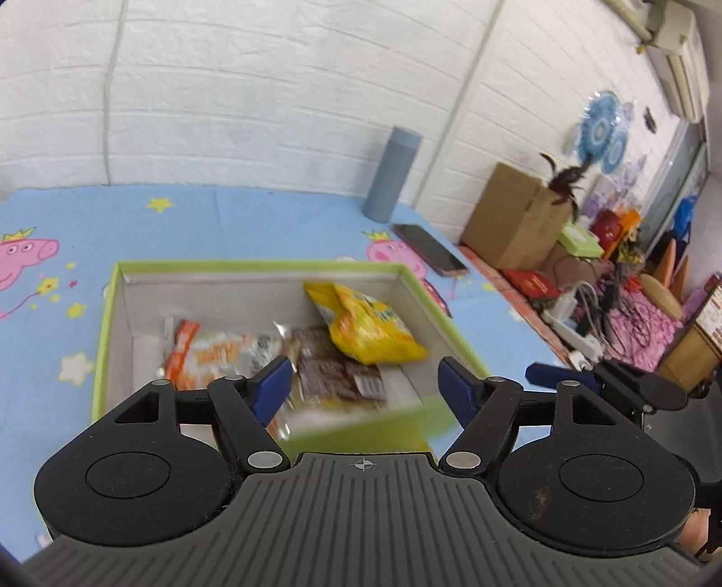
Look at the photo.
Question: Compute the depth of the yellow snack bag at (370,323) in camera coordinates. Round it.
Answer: 11 inches.

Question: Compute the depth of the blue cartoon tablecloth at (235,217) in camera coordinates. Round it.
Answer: 19 inches.

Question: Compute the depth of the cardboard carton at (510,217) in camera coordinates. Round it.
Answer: 32 inches.

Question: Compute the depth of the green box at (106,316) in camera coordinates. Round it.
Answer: 7 inches.

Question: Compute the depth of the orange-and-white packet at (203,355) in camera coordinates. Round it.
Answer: 9 inches.

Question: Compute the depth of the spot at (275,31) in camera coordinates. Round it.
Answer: 16 inches.

